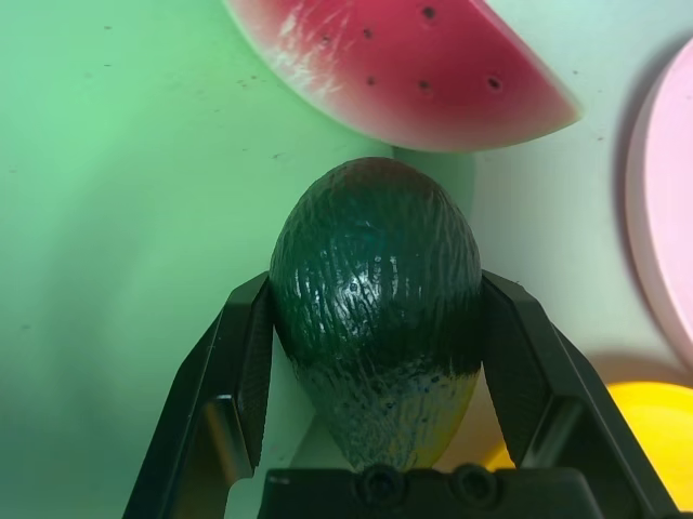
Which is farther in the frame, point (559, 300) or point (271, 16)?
point (559, 300)

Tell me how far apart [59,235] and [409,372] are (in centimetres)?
11.0

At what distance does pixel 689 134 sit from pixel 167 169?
0.683ft

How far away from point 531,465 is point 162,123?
0.456ft

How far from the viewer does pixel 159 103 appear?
0.453 feet

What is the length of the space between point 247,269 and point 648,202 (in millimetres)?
156

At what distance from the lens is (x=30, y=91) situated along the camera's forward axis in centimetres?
13.0

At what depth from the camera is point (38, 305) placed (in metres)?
0.124

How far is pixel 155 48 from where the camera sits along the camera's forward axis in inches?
5.50

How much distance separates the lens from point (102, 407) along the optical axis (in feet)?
0.412

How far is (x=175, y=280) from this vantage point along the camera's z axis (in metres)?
0.133

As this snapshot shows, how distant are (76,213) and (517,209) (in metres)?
0.152

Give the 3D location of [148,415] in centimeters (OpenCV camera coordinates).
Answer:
(-5.8, 4.7, 12.8)

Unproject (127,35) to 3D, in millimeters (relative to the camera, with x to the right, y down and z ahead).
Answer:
(-70, -74, 138)

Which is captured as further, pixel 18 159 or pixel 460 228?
pixel 18 159

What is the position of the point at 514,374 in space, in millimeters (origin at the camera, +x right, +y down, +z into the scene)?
(38, 25, 92)

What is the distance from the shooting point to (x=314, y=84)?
0.138 metres

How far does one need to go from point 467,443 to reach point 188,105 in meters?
0.151

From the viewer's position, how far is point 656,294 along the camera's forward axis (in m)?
0.165

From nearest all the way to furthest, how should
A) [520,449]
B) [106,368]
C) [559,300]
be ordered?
[520,449] < [106,368] < [559,300]

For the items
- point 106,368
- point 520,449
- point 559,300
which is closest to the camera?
point 520,449

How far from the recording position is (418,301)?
91mm
